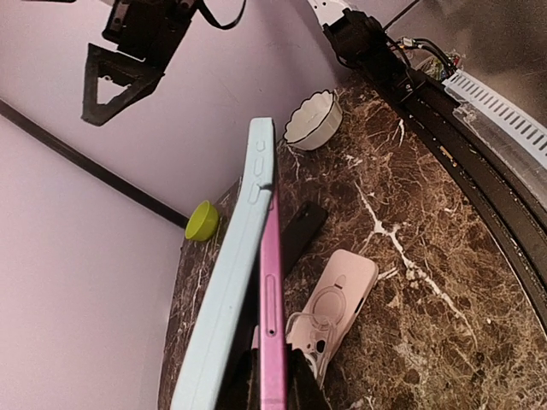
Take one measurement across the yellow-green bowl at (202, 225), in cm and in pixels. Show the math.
True span ≈ 9.7 cm
Edge pixels: (196, 240), (210, 204)
Span in the image = √((210 - 196)² + (240 - 204)²) = 39 px
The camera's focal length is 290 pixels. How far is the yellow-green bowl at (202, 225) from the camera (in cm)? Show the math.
Distance from the camera = focal length × true span / span in the image = 290 × 9.7 / 39 = 72.1 cm
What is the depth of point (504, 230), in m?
0.219
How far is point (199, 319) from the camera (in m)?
0.075
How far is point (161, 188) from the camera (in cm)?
92.6
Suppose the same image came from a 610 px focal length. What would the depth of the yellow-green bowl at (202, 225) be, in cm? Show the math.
Distance from the camera = focal length × true span / span in the image = 610 × 9.7 / 39 = 151.7 cm
